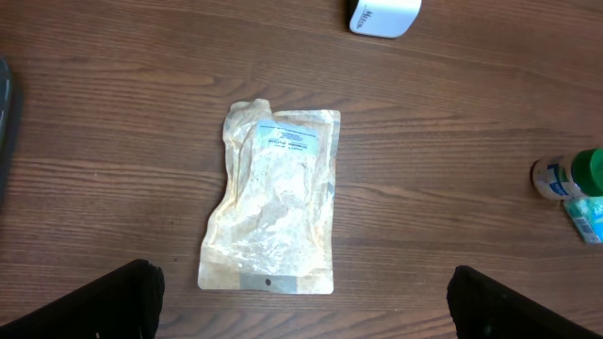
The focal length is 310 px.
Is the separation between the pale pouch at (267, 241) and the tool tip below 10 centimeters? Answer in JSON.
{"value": false}
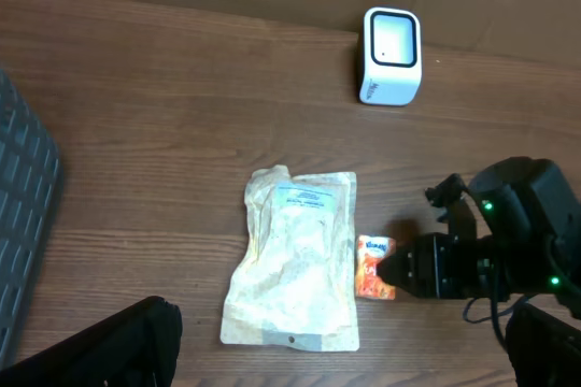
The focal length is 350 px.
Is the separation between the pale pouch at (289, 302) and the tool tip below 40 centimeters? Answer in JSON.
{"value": true}
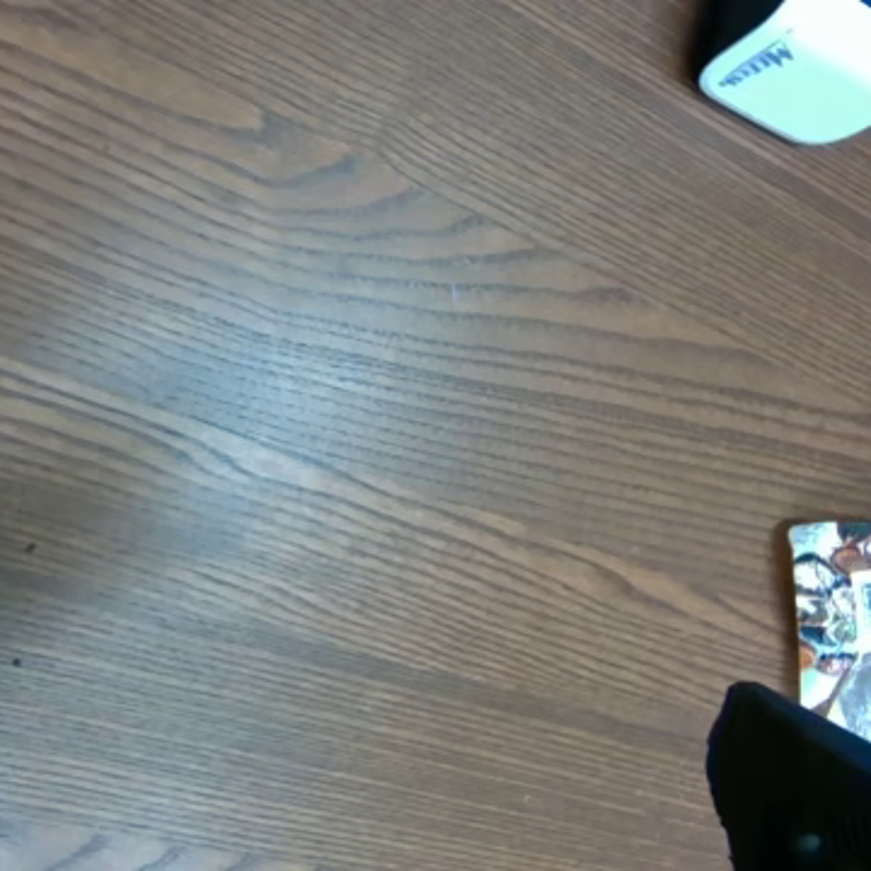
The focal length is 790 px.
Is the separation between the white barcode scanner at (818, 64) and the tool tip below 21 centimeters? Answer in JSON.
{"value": false}
